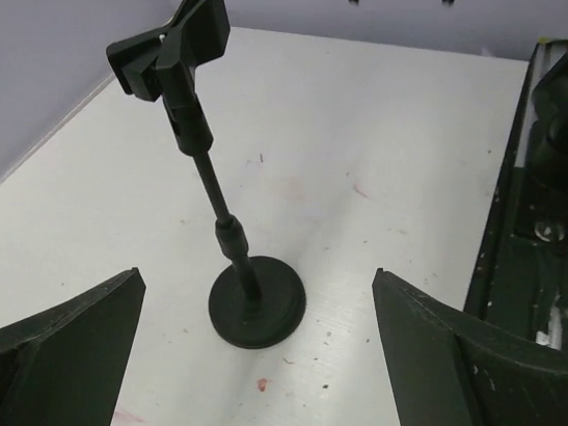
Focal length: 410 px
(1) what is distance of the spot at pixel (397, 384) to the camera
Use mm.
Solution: 121 mm
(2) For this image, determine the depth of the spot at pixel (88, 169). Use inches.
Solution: 25.2 in
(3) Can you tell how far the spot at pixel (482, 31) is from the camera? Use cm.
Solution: 70.4 cm
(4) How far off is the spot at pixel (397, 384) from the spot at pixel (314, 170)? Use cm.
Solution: 46.5 cm
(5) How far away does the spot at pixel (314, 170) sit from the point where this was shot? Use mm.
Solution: 573 mm
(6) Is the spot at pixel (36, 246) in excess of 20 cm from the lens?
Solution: Yes
